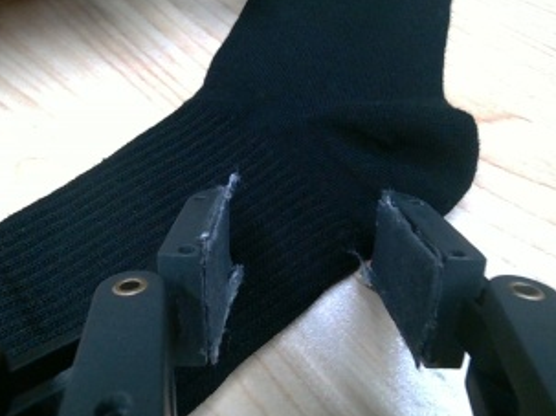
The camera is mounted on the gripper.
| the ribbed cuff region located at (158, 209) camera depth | 4 inches. |
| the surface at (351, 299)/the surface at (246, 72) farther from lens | The surface at (246, 72). |
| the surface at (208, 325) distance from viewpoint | 3 inches. |
